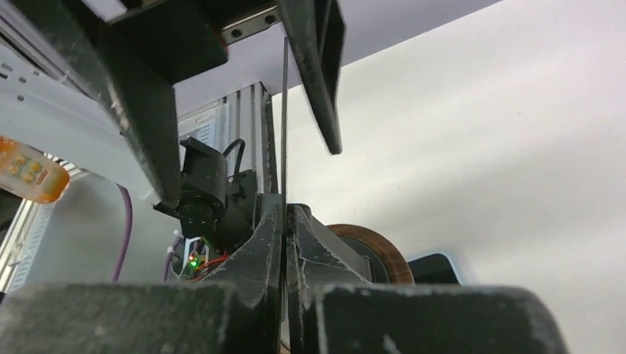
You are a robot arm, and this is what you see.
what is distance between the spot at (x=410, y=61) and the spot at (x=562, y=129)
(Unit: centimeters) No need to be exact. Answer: 23 centimetres
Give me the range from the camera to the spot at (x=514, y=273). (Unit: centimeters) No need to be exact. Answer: 37 centimetres
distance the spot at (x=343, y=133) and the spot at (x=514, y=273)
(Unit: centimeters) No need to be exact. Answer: 28 centimetres
